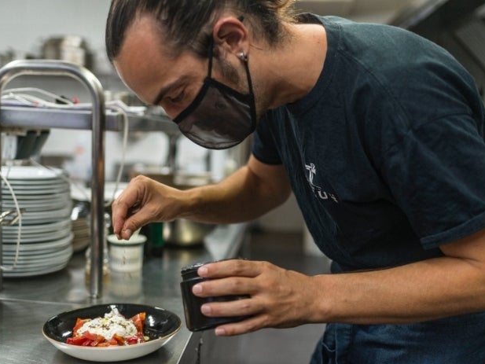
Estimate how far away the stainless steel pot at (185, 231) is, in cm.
210.0
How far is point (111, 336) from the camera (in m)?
1.059
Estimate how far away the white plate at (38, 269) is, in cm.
153.7
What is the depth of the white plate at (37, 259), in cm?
153.0
